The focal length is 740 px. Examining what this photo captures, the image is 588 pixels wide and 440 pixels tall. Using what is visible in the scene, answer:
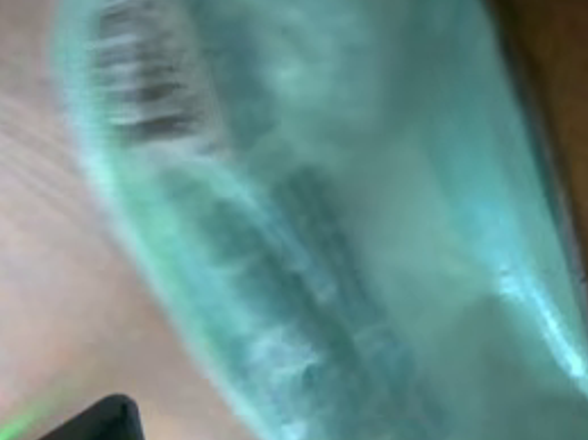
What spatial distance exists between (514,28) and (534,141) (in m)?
0.016

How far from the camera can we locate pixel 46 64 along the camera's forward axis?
0.180m

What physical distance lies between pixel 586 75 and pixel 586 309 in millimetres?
38

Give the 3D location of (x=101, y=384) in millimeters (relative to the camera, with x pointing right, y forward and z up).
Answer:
(-63, 265, -54)

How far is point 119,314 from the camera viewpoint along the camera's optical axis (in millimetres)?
225

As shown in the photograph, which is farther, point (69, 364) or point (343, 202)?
point (69, 364)

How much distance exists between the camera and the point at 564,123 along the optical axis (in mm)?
95

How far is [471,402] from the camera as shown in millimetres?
109

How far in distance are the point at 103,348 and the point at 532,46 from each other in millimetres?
189

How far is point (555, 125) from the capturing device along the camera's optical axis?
3.77 inches

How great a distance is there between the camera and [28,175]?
0.717ft

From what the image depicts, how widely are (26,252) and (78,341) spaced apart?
0.111ft

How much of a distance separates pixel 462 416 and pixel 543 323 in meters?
0.019

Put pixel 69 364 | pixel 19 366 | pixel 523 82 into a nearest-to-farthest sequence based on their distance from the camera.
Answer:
pixel 523 82 < pixel 69 364 < pixel 19 366

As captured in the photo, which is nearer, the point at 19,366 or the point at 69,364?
the point at 69,364

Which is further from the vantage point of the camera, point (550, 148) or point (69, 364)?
point (69, 364)

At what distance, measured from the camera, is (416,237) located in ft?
0.334

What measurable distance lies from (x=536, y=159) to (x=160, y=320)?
134mm

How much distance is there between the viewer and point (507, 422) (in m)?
0.112

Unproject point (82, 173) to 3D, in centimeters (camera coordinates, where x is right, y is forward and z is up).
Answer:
(-5.2, 19.6, 1.2)

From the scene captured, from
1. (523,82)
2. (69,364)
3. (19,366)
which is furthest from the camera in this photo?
(19,366)

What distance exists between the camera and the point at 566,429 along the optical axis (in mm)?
114

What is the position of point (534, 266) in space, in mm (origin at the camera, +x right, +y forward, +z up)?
(36, 105, -7)
